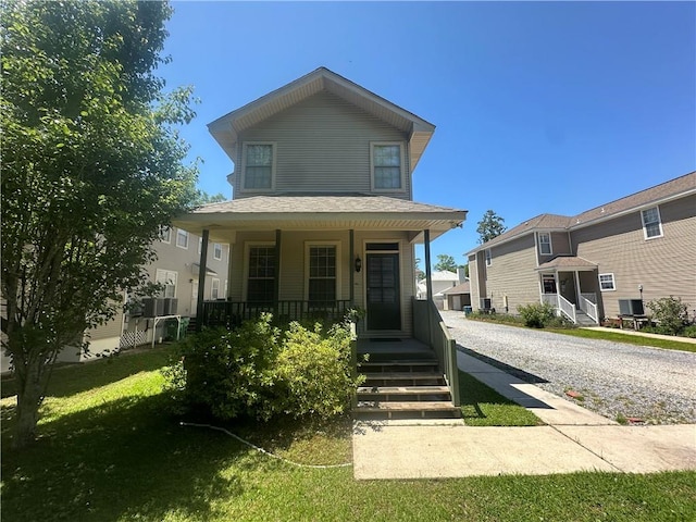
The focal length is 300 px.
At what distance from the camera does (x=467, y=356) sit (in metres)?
10.6

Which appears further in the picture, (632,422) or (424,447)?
(632,422)

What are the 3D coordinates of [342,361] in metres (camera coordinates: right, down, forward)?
(-0.10, 1.70, 5.13)

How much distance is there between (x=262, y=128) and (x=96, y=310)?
268 inches

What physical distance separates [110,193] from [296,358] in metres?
3.61

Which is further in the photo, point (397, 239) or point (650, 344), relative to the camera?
point (650, 344)

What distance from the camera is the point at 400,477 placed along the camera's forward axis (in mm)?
3434

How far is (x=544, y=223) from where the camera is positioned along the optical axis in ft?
72.4

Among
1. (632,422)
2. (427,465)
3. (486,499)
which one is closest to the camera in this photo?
(486,499)

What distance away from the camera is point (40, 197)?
12.1 ft

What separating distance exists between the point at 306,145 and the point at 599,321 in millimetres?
20276

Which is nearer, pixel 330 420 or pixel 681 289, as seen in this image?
pixel 330 420

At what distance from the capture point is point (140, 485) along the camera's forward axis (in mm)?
3291

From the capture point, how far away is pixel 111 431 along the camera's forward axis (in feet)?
15.5

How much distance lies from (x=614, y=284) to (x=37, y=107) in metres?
24.3

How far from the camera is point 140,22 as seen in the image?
522cm

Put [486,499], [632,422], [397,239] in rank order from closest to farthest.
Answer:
[486,499]
[632,422]
[397,239]

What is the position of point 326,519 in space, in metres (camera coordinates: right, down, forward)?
(-0.19, 2.34, 2.75)

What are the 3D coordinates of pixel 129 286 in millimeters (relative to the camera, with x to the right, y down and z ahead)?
(-3503, 411, 4871)

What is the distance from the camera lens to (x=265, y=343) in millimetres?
5152

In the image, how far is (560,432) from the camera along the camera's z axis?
4.59 meters

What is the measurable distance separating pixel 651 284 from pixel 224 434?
2078 cm

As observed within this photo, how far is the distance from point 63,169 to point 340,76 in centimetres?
748
